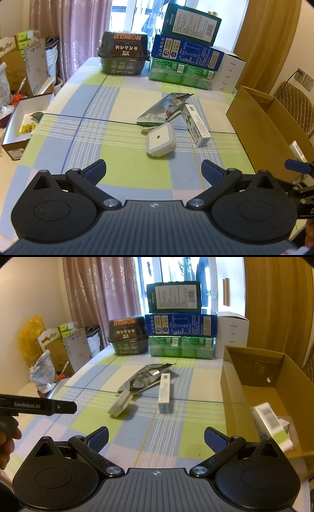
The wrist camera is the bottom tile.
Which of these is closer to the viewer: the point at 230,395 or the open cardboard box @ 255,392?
The point at 230,395.
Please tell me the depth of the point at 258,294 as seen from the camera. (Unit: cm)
Approx. 47 cm.
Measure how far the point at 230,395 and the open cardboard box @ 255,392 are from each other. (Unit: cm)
Approx. 18 cm.
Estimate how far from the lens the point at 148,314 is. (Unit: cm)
Approx. 53 cm.
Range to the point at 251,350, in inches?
Approx. 13 in.
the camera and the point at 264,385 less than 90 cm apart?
Yes.
